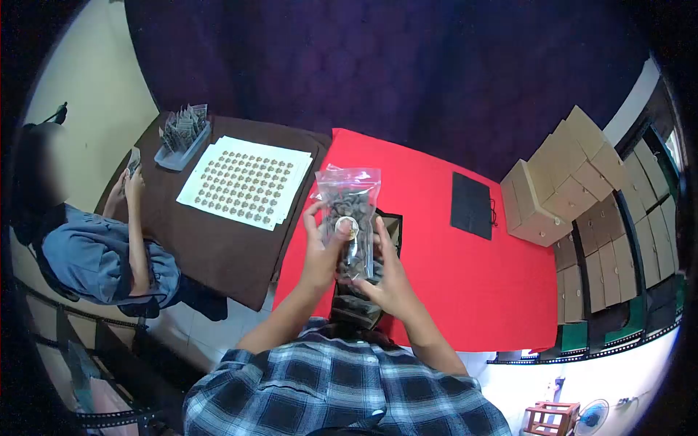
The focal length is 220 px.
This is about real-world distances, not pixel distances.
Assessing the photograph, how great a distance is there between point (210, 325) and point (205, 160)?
47.68 inches

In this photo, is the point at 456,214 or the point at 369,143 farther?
the point at 369,143

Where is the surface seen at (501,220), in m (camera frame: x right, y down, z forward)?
(0.688, -0.002, 0.864)

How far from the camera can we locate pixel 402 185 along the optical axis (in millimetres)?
839

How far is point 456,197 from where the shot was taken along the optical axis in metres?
0.87

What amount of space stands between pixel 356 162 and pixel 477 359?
1642 millimetres

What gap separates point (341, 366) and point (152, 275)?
2.116 ft

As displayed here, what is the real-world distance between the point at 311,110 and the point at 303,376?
0.94 m

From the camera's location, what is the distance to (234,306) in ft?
4.35

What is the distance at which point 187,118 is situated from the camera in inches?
29.86

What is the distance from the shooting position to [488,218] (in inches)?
33.41

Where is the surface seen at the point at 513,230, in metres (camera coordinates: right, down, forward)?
(0.710, 0.041, 0.801)

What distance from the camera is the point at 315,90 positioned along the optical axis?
2.590 feet

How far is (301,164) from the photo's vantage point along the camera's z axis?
90.0cm

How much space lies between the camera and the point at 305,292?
310 mm

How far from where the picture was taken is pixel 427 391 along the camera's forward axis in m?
0.22

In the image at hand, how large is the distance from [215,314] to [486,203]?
150.3 centimetres

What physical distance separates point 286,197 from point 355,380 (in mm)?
717

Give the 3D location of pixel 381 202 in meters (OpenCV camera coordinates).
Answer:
(0.100, -0.067, 0.787)
